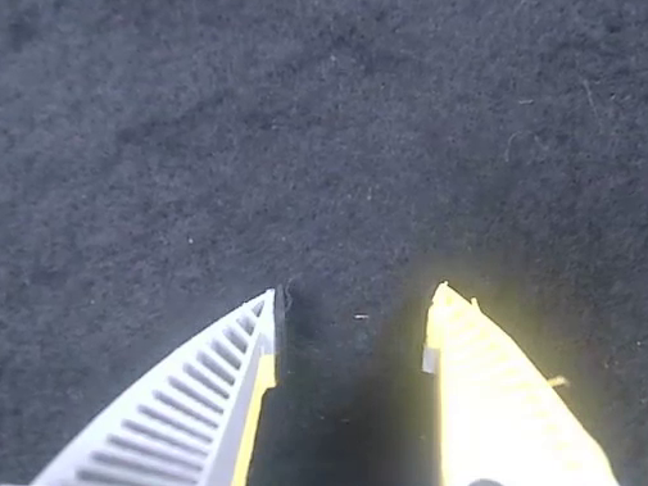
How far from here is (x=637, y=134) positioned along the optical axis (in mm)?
128

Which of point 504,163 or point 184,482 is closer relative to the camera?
point 184,482

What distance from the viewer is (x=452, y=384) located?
9.5 cm

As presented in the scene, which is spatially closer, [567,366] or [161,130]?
[161,130]

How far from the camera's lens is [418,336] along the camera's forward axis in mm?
129

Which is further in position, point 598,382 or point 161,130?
point 598,382

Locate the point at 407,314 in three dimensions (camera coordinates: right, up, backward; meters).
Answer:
(0.018, -0.016, -0.128)

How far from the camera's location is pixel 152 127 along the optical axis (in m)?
0.115

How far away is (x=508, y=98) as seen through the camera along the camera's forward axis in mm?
123

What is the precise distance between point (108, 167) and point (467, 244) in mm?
76

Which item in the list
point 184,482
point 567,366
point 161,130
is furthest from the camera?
point 567,366

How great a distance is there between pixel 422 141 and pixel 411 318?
0.038 m

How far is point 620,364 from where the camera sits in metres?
0.137

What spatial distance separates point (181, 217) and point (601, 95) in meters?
0.093

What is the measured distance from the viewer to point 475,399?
0.091m

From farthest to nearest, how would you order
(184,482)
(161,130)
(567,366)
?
(567,366) → (161,130) → (184,482)

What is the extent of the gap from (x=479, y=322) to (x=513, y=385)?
17mm

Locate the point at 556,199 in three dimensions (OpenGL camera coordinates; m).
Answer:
(0.052, 0.010, -0.128)

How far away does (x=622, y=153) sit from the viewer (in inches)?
5.04

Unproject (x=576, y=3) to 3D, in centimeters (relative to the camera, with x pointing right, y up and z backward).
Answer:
(5.3, 5.1, -12.1)

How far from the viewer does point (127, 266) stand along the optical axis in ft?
0.390

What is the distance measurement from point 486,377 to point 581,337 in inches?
1.99

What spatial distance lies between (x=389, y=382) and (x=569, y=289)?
0.151 ft
